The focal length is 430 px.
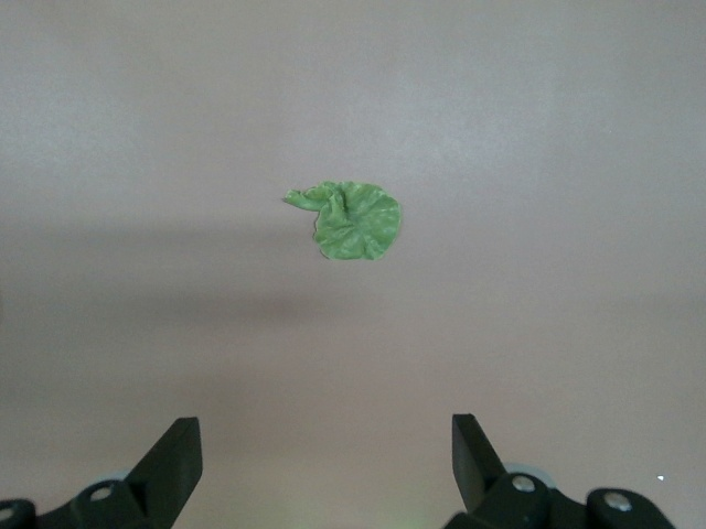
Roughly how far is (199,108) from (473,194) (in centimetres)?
36.9

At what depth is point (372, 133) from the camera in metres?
0.543

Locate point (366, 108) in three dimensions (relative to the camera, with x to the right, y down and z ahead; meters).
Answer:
(0.014, -0.199, 0.536)

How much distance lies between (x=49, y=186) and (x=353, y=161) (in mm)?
404

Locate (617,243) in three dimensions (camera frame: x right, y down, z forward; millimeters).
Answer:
(352, -31, 570)

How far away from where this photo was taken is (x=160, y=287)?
23.13 inches

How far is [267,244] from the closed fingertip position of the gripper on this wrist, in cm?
43.3

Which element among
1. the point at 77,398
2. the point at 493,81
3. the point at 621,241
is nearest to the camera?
the point at 493,81

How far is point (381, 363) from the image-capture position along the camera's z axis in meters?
0.609

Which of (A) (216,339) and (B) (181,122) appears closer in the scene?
(B) (181,122)

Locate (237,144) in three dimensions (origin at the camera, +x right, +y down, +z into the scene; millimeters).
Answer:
(-152, -156, 547)

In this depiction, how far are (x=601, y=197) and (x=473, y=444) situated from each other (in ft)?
1.768

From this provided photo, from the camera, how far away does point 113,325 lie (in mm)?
600

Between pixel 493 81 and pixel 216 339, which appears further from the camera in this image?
pixel 216 339

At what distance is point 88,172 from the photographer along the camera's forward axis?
21.86 inches

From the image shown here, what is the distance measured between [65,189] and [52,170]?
0.092ft

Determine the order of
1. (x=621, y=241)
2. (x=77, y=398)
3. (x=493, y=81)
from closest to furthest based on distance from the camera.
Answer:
(x=493, y=81)
(x=621, y=241)
(x=77, y=398)

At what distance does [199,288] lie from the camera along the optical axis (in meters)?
0.588

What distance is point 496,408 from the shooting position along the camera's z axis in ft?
2.042

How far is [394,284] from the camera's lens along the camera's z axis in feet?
1.918

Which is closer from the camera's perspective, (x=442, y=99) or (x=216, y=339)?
(x=442, y=99)

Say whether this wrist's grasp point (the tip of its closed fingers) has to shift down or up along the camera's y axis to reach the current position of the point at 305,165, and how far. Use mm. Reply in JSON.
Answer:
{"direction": "up", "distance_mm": 190}

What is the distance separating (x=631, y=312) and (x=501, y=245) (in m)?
0.212

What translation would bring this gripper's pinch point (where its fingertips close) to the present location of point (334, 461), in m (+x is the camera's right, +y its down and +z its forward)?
(-0.021, 0.236, 0.480)

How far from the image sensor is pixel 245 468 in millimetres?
647

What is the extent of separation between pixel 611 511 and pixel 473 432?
4.5cm

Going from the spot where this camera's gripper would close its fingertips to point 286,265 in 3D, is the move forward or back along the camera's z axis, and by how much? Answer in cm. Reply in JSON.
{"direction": "forward", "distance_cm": 41.6}
